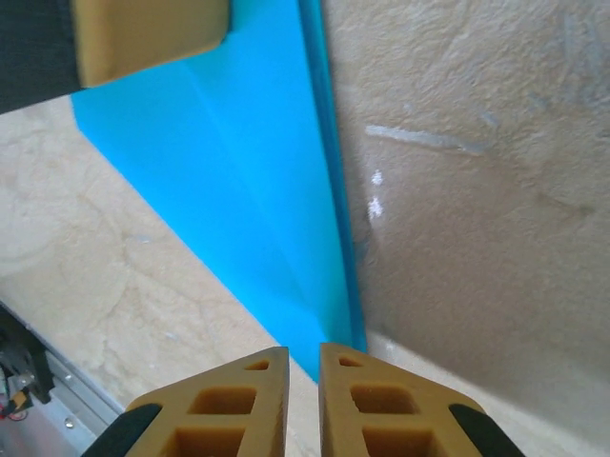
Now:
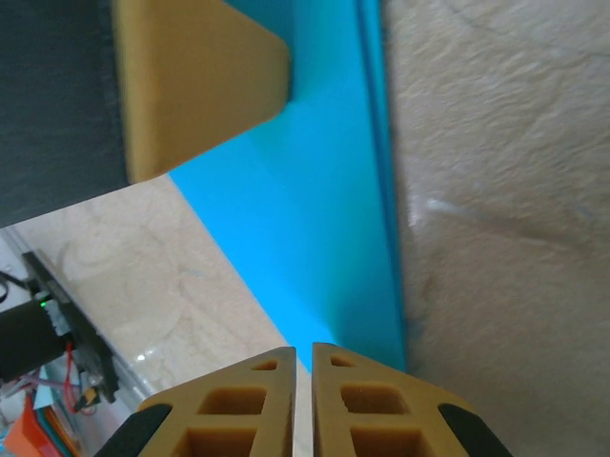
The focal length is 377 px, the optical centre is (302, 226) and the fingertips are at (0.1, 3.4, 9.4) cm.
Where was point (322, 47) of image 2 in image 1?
out of view
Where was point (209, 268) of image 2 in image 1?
[155, 230]
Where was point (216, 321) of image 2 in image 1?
[164, 284]
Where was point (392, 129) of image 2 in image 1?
[331, 62]
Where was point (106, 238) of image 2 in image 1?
[35, 217]
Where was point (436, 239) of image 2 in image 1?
[374, 162]
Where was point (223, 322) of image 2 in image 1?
[172, 284]
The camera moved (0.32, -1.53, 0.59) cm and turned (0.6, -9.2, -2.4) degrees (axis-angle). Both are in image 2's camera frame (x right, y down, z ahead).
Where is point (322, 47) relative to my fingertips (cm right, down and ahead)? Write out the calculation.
Match in image 1: out of view, so can't triangulate
Estimated depth ≈ 7.6 cm
Right of the camera = (x - centre x) · depth / focal length = (322 - 302) · 7.6 / 377 = 0.4 cm
Down from the camera = (y - centre y) · depth / focal length = (47 - 226) · 7.6 / 377 = -3.6 cm
From the fingertips = (right, down, depth) - fingertips = (0.4, -3.6, 7.6) - (0.1, 3.4, 9.4) = (0.3, -7.0, -1.8) cm
If I closed now, would that point be between the fingertips? no
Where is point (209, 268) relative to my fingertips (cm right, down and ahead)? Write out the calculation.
Match in image 1: (155, 230)
Lens distortion: small
Corrected for the turn = (155, 230) rotated by (-0.6, 9.2, 2.4) degrees = (221, 229)
Shift in y = 229 - 268 = -39 px
Pixels from centre = 229 - 226 = 3 px
Depth = (focal length · move down - pixels from centre · move ahead) / shift = (377 · (-1.53) - 3 · 0.59) / (-39) = (-576.81 - 1.77) / (-39) = -578.58 / (-39) = 14.8 cm
Right of the camera = (x - centre x) · depth / focal length = (209 - 302) · 14.8 / 377 = -3.7 cm
Down from the camera = (y - centre y) · depth / focal length = (268 - 226) · 14.8 / 377 = 1.6 cm
From the fingertips = (right, down, depth) - fingertips = (-3.7, 1.6, 14.8) - (0.1, 3.4, 9.4) = (-3.8, -1.8, 5.4) cm
If I closed now, would that point be between the fingertips? no
